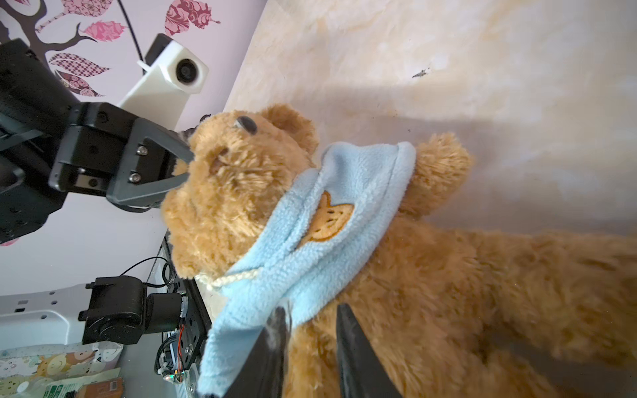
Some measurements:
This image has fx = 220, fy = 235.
What is the two-direction offset between the gripper axis and the eye @ (x=244, y=122) in m? Round it. Answer: Left 0.04 meters, up 0.06 meters.
In which lateral direction, left or right, does the teddy bear @ (x=461, y=285) sit relative to the gripper? Answer: Right.
How far to go forward till I'm level with the eye @ (x=244, y=122) in m? Round it. Answer: ~0.08 meters.
